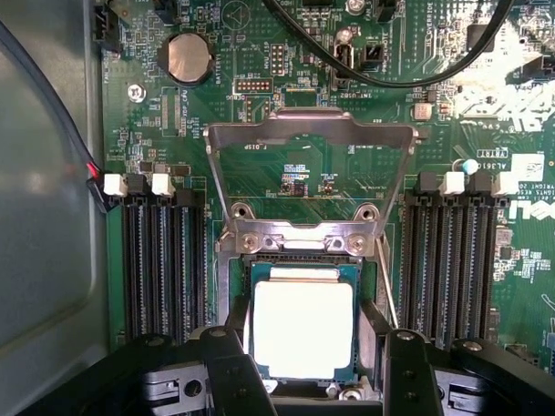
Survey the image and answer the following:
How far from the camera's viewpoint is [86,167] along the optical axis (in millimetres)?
153

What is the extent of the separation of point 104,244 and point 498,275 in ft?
0.586

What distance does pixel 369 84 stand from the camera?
0.141 meters

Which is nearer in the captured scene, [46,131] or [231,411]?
[231,411]

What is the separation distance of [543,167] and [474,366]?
0.104 metres

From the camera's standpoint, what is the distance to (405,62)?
153 millimetres

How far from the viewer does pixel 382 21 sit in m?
0.152

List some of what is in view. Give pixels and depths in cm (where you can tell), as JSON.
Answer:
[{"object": "socket", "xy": [301, 260], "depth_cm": 15.7}, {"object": "green motherboard", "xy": [209, 108], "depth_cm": 16.0}, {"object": "cpu", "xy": [303, 329], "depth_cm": 14.7}, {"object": "black cable", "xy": [384, 82]}]

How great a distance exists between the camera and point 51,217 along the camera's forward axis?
0.133 metres

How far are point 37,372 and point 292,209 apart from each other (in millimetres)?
116

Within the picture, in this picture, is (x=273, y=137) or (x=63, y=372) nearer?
(x=273, y=137)

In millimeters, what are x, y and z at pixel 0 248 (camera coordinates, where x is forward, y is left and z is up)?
(109, 86, -13)

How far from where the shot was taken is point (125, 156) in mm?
163

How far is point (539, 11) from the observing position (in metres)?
0.149

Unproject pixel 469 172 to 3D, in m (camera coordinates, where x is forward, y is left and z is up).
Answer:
(0.148, -0.079, 0.015)

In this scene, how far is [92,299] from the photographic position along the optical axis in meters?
0.160
